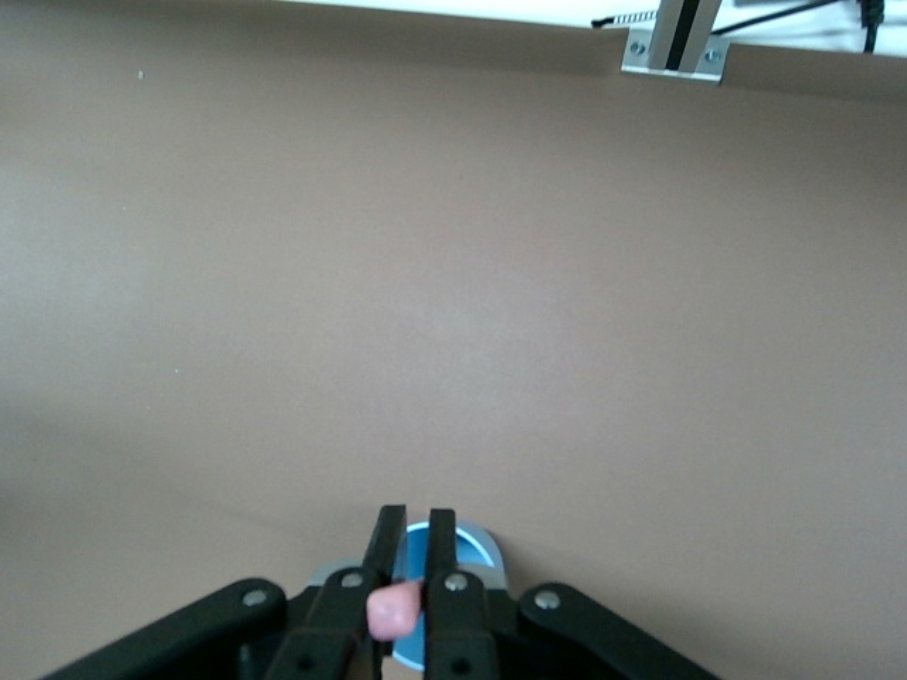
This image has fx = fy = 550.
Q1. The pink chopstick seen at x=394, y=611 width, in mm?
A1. 11 mm

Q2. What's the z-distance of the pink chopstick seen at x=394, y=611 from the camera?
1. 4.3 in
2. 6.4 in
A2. 1

